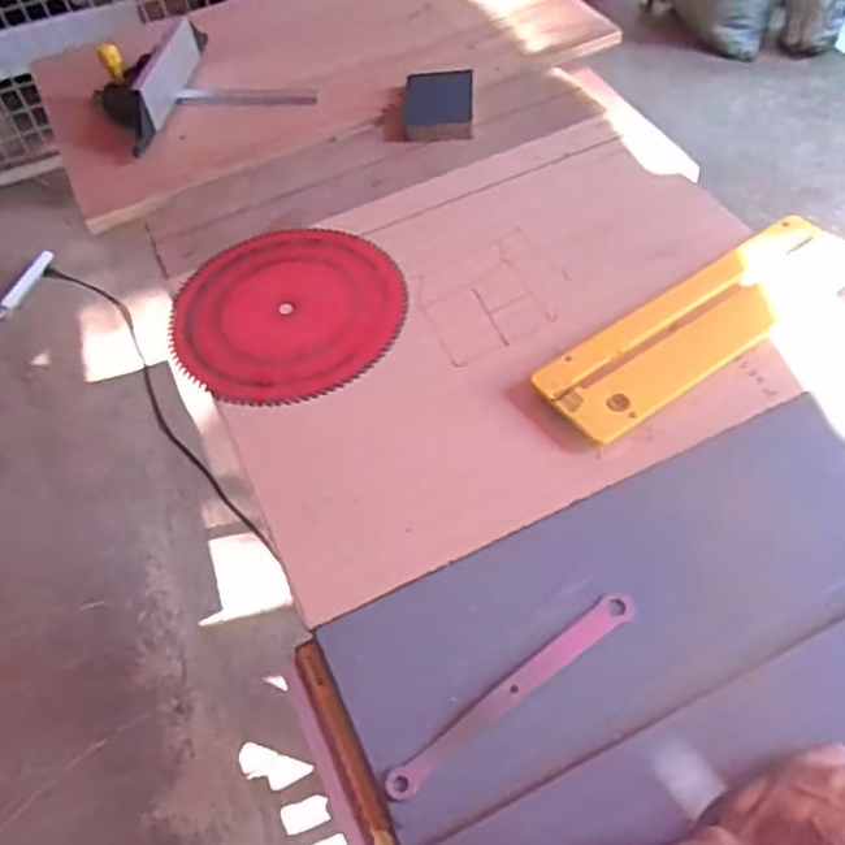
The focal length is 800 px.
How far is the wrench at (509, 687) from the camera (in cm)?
56.1
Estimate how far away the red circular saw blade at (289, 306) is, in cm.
81.0
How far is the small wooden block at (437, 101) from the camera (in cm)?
98.2
